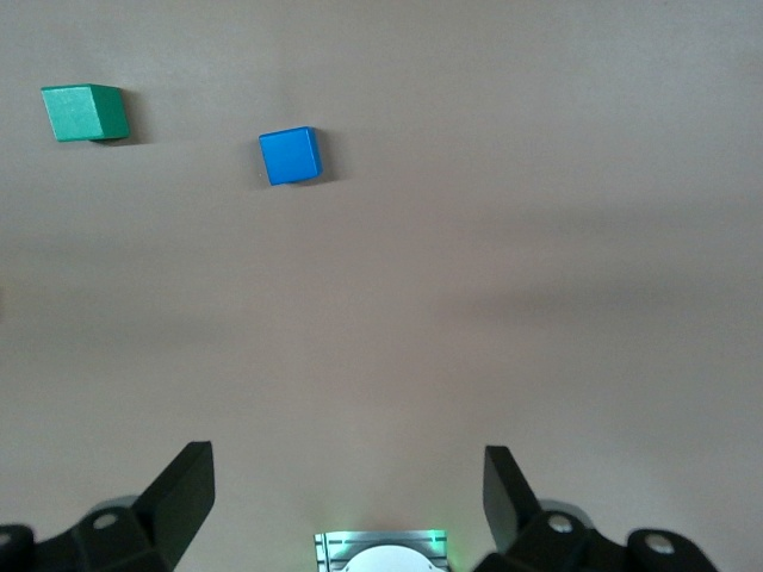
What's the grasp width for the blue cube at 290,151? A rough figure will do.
About 0.05 meters

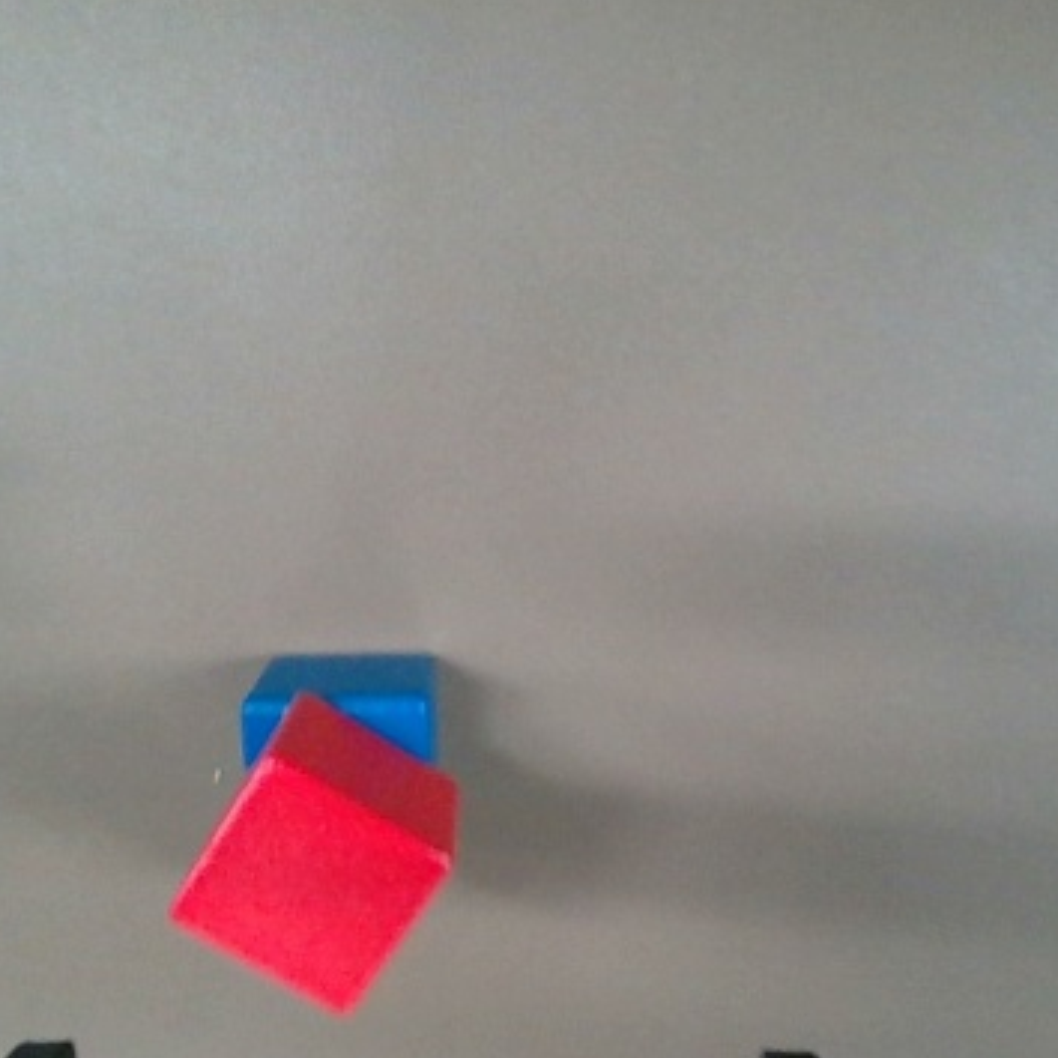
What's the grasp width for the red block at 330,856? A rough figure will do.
About 0.05 meters

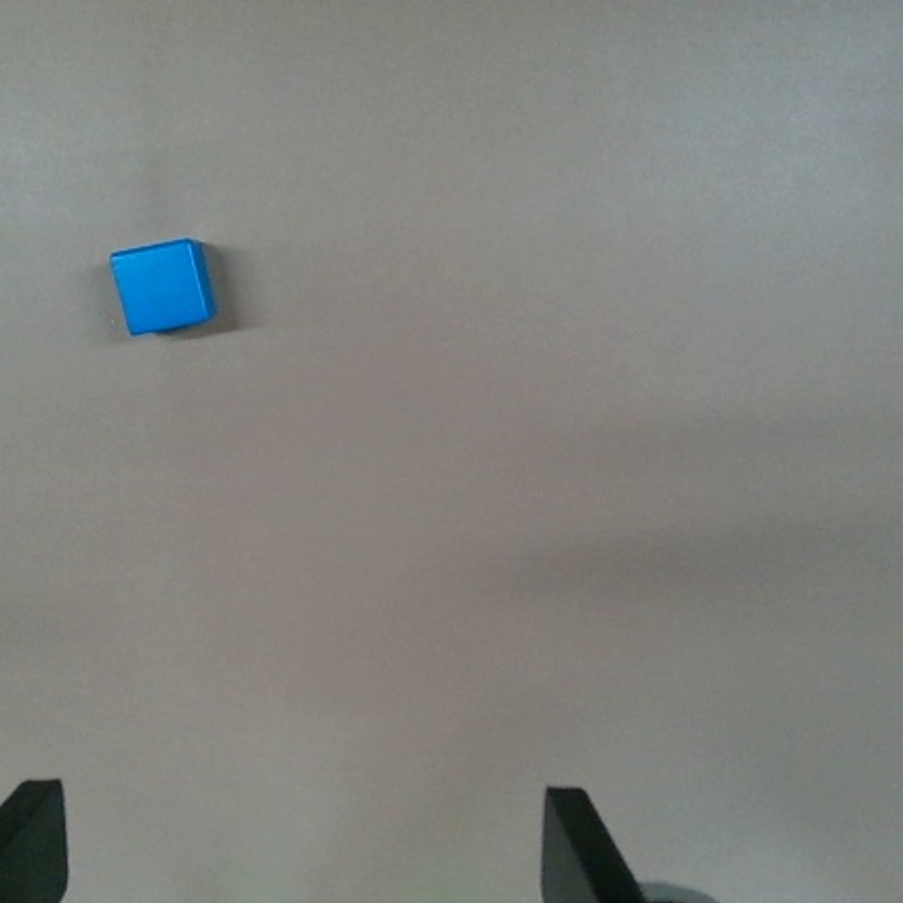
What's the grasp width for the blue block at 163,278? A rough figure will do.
About 0.05 meters

